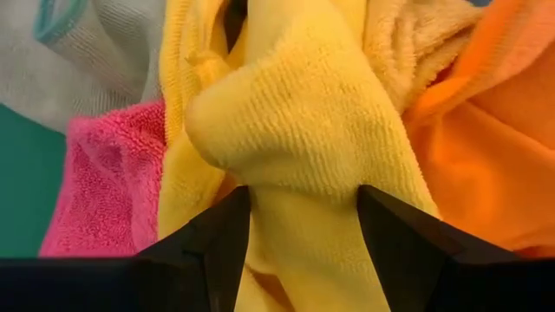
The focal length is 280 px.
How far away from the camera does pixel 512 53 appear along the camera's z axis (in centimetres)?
12.0

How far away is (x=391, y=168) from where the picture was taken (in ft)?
0.33

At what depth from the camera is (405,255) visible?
2.93 inches

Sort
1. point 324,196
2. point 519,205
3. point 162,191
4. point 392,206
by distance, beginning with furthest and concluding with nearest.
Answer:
1. point 519,205
2. point 162,191
3. point 324,196
4. point 392,206

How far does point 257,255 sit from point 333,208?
0.04 meters

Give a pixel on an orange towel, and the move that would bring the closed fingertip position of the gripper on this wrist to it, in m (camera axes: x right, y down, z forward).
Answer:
(486, 138), offset (0.111, -0.028, 0.051)

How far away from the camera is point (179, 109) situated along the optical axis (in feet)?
0.47

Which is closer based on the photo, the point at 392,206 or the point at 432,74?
the point at 392,206

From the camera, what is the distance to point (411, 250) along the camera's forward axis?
71 mm

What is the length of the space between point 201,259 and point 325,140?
0.06 metres

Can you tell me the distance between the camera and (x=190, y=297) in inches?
2.02

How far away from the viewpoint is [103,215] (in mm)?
169

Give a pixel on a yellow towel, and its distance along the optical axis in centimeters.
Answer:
(303,130), 9.3 centimeters

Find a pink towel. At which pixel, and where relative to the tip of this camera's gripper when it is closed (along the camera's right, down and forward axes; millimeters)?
(109,181), offset (-109, -2, 58)

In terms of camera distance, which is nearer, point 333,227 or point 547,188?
point 333,227

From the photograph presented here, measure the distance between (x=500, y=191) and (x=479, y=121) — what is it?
40mm

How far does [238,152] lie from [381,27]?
97 mm

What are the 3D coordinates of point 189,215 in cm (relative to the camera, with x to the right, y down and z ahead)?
(-3.7, 2.6, 12.2)

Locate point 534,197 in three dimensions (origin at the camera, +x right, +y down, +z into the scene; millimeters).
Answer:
(135, 22, 145)

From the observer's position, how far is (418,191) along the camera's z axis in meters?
0.10
